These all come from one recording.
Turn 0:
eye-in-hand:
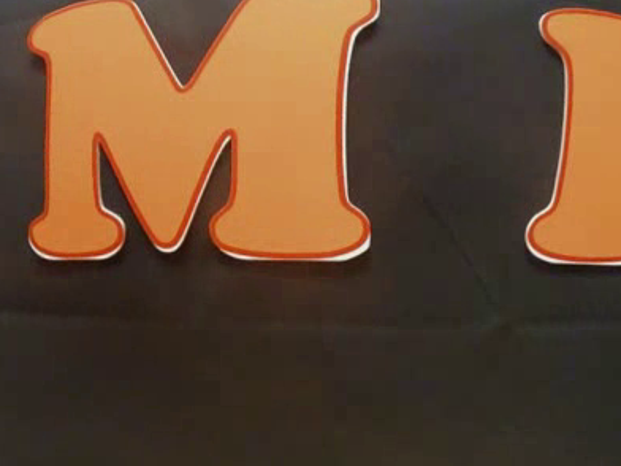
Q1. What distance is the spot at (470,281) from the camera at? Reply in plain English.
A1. Estimated at 490 millimeters.

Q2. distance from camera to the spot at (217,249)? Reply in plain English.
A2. About 496 millimeters.

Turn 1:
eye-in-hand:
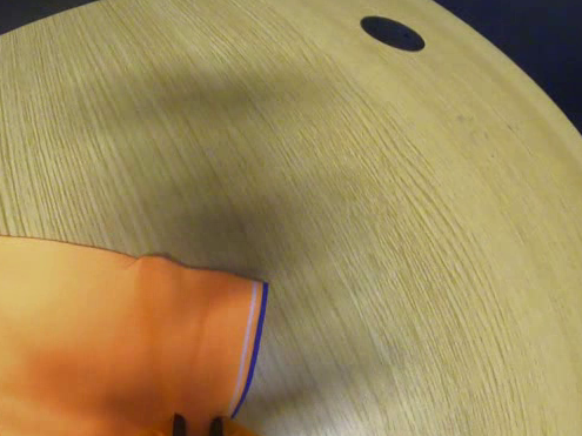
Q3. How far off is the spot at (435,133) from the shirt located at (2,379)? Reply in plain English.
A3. My estimate is 293 millimeters.

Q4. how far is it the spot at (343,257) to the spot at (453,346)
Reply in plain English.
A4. The distance is about 80 millimeters.

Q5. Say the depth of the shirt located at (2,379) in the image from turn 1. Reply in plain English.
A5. 113 millimeters, roughly.

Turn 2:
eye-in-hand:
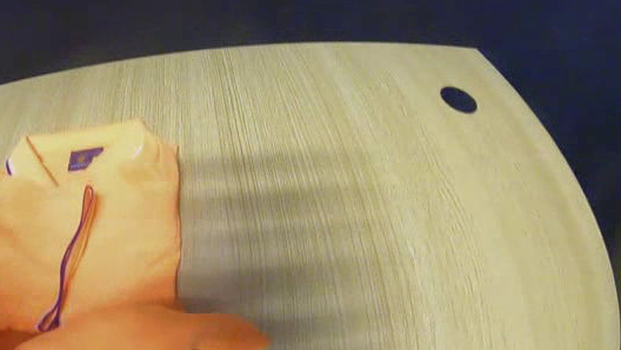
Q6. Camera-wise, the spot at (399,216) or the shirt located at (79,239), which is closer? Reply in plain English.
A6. The shirt located at (79,239), by the look of it.

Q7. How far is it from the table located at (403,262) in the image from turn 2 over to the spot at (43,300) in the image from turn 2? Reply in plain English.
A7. Best guess: 326 millimeters.

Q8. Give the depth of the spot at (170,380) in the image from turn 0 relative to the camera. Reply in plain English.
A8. 525 millimeters or so.

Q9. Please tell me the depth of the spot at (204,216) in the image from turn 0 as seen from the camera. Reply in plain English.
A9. 490 millimeters.

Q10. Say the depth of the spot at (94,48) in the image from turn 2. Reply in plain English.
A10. 441 millimeters, roughly.

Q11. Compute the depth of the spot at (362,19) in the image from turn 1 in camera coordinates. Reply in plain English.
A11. That's 290 millimeters.

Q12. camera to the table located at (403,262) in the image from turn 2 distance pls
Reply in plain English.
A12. About 341 millimeters.

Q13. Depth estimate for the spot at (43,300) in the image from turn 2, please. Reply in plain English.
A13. The depth is 244 millimeters.

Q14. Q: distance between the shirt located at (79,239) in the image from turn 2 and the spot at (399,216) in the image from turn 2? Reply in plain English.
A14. Somewhere around 309 millimeters.

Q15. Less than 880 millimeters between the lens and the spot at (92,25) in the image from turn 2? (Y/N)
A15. Y

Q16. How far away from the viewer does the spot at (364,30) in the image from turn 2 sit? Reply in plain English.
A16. The camera is 528 millimeters from the spot at (364,30) in the image from turn 2.

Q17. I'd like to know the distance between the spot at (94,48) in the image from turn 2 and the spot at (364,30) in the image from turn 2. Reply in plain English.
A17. Close to 395 millimeters.

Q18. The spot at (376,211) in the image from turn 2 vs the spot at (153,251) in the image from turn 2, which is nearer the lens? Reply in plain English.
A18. The nearer one is the spot at (153,251) in the image from turn 2.

